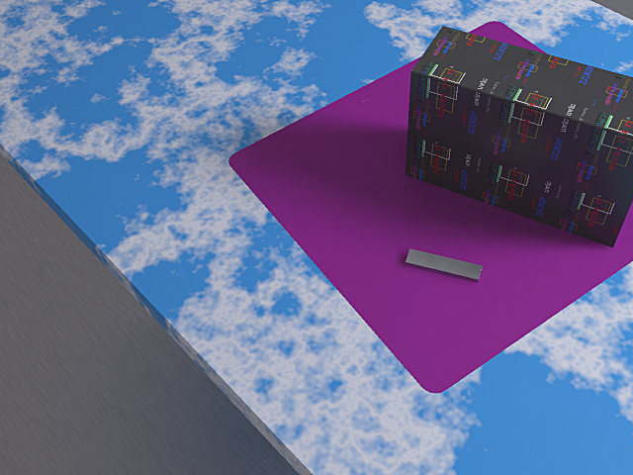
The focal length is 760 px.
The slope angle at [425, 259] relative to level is 0°.
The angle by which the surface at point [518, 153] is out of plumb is 0°.
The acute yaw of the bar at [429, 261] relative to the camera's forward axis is 67°.
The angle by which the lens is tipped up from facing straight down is 38°.
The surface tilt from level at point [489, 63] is 0°.
